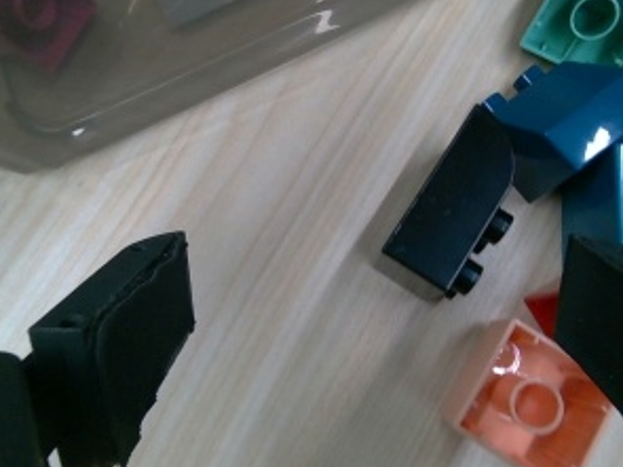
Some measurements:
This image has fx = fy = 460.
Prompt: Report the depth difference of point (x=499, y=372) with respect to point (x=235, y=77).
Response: -4.5 centimetres

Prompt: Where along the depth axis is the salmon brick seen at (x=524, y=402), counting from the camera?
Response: 11.4 centimetres

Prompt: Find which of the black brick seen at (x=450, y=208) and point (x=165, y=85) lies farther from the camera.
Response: point (x=165, y=85)

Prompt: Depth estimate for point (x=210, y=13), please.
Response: 16.8 centimetres

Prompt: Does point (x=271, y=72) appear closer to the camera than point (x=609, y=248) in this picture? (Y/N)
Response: N

